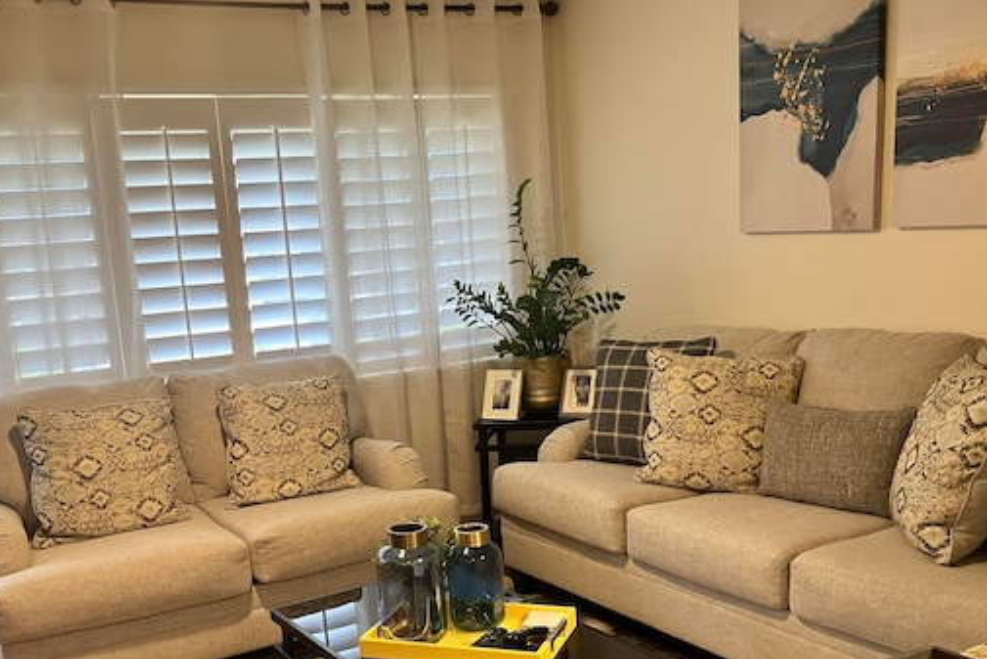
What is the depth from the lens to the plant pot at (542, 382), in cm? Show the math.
Edge pixels: (545, 356), (545, 416)
Physical span across the line of sight ~ 25.1 cm
Span in the image = 416 - 356 = 60 px
Focal length ~ 1060 px
Distance from the camera = focal length * physical span / span in the image = 1060 * 25.1 / 60 = 443.4 cm
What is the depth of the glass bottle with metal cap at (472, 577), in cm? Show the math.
Edge pixels: (471, 522), (480, 632)
Physical span across the line of sight ~ 25.1 cm
Span in the image = sqrt((480 - 471)**2 + (632 - 522)**2) = 110 px
Distance from the camera = focal length * physical span / span in the image = 1060 * 25.1 / 110 = 241.9 cm
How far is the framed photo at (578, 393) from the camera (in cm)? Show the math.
Edge pixels: (580, 368), (575, 418)
Physical span across the line of sight ~ 20.6 cm
Span in the image = sqrt((580 - 575)**2 + (418 - 368)**2) = 50 px
Distance from the camera = focal length * physical span / span in the image = 1060 * 20.6 / 50 = 436.7 cm
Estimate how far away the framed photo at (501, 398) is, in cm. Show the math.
Edge pixels: (501, 368), (501, 421)
Physical span across the line of sight ~ 22.3 cm
Span in the image = 421 - 368 = 53 px
Distance from the camera = focal length * physical span / span in the image = 1060 * 22.3 / 53 = 446.0 cm
